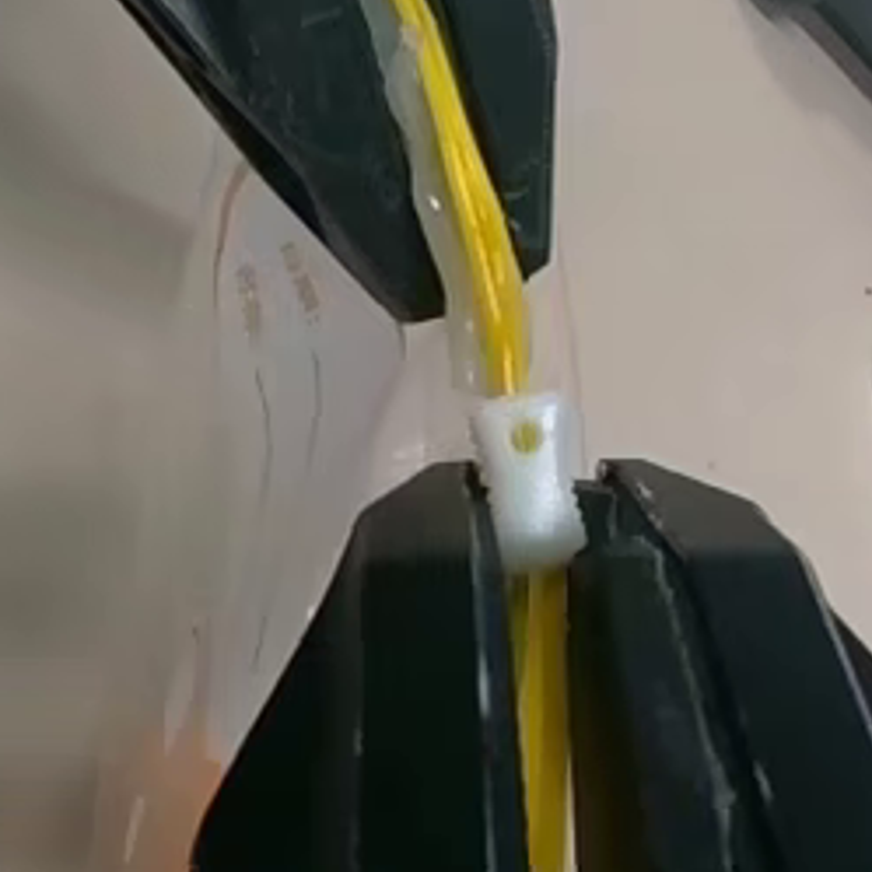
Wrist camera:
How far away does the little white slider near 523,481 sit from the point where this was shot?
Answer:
0.087 metres
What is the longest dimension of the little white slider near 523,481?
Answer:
0.011 metres
